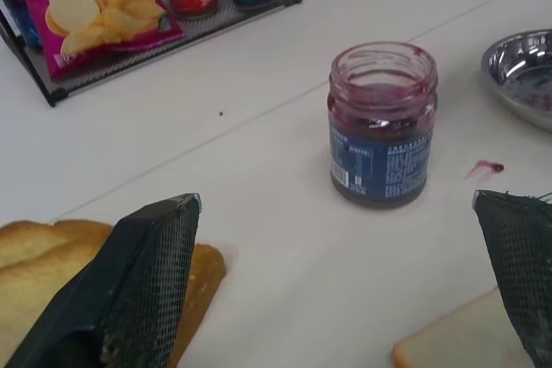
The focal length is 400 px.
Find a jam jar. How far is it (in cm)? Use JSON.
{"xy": [381, 121], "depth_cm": 19.2}
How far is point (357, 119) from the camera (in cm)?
19.5
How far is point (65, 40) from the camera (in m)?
0.35
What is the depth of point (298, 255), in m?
0.21
